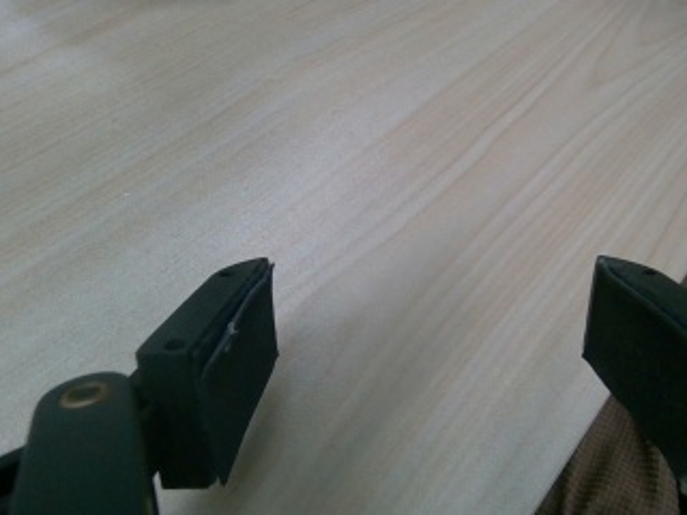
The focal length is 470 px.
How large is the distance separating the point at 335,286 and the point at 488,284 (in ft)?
0.157

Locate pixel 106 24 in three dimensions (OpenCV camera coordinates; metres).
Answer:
(-0.074, -0.073, 0.152)

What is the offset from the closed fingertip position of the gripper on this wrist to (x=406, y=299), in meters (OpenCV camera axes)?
(-0.002, 0.006, 0.025)

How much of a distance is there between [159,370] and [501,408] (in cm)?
9.9

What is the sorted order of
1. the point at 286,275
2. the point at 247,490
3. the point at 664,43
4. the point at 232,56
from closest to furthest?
the point at 247,490
the point at 286,275
the point at 232,56
the point at 664,43

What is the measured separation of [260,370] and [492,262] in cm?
8.7

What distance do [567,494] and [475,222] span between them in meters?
0.126

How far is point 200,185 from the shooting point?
5.45 inches

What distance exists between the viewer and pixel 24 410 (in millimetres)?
112

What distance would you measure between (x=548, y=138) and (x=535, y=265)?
2.07 inches

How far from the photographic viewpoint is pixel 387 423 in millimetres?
123

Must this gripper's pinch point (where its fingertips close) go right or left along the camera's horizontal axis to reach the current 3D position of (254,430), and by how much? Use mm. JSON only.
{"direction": "left", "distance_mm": 43}

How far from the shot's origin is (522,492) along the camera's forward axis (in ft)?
0.398

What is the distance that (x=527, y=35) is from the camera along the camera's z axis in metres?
0.183

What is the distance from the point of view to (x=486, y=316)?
0.451 feet

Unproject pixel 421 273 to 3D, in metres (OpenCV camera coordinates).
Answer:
(0.024, 0.005, 0.139)

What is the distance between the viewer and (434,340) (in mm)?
133

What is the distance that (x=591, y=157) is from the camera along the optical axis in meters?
0.166

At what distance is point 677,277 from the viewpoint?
15.2 cm

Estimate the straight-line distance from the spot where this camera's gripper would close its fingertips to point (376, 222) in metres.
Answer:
0.038

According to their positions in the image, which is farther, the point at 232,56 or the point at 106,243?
the point at 232,56

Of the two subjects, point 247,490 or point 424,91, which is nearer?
point 247,490

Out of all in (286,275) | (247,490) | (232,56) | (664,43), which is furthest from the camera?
(664,43)

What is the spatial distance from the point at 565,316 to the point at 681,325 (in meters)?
0.076

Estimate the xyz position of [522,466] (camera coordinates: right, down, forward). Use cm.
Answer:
(4.9, 5.8, 12.4)

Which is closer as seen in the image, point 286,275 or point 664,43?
point 286,275

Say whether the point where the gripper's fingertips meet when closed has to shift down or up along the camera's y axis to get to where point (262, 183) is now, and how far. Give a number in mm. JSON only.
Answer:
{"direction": "up", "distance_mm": 29}
